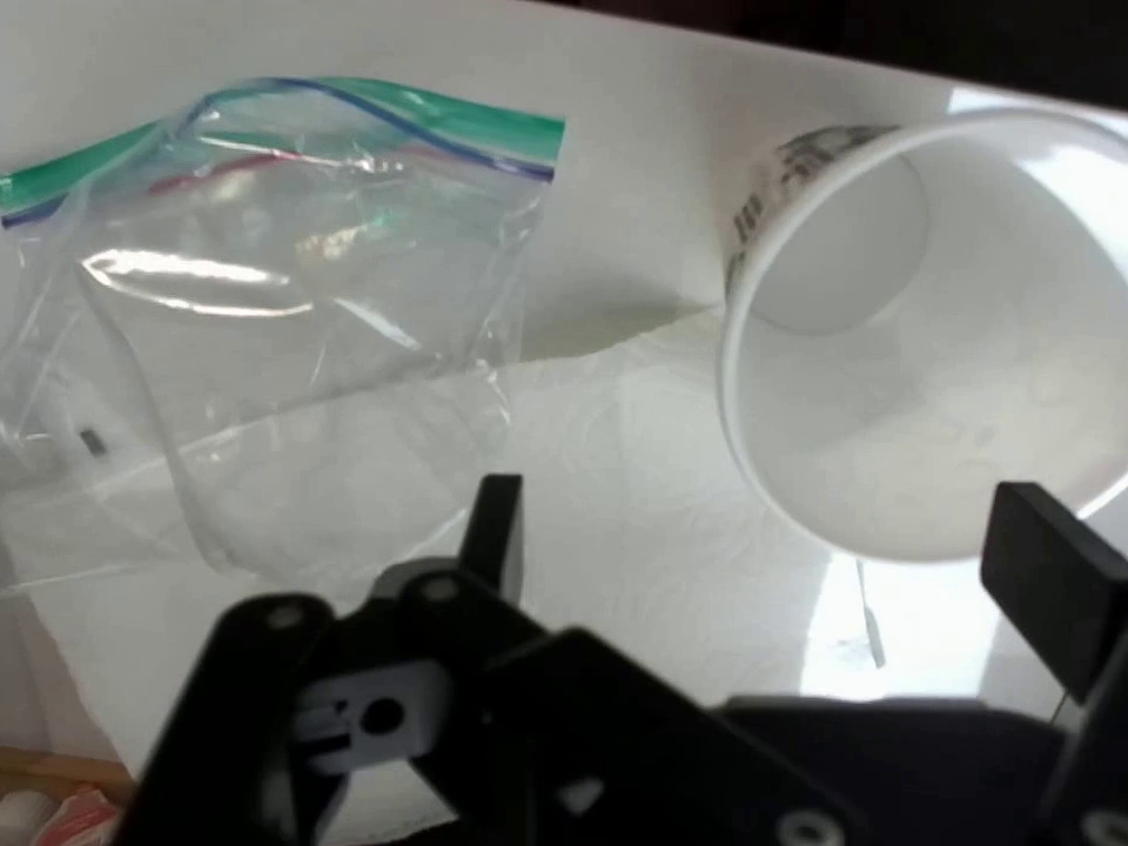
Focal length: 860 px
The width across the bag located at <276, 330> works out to 6.1 in.
